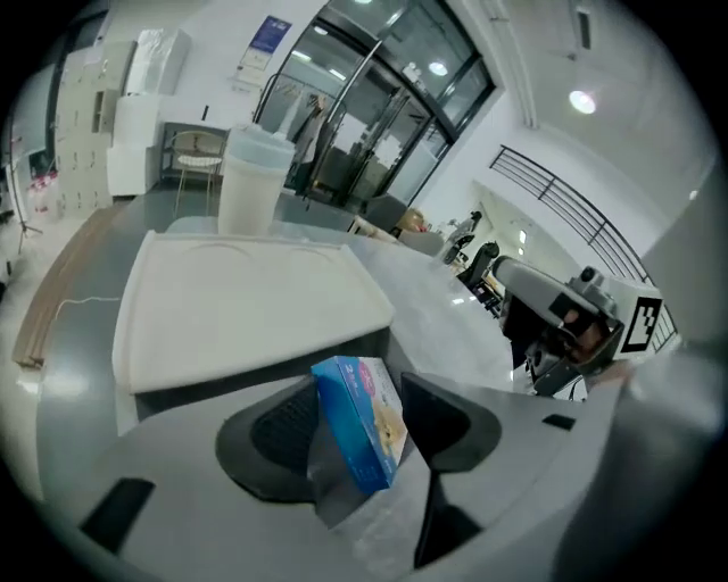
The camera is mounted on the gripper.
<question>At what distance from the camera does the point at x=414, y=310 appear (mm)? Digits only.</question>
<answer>377</answer>
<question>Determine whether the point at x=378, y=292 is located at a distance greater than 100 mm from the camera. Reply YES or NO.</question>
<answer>YES</answer>
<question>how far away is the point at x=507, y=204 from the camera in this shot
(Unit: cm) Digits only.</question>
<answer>308.4</answer>
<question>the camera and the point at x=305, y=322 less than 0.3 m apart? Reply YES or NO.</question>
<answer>YES</answer>
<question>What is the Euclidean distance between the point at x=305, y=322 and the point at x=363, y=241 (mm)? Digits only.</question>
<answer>430</answer>
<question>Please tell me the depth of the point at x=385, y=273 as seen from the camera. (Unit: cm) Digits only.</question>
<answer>44.1</answer>
